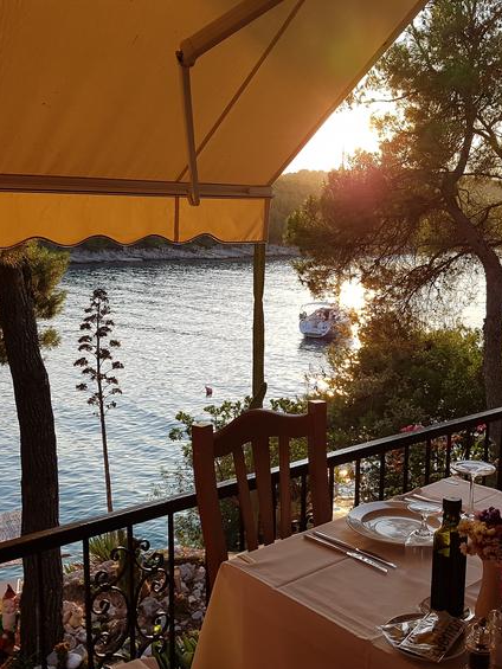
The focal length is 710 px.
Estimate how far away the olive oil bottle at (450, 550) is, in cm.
122.0
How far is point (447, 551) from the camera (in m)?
1.194
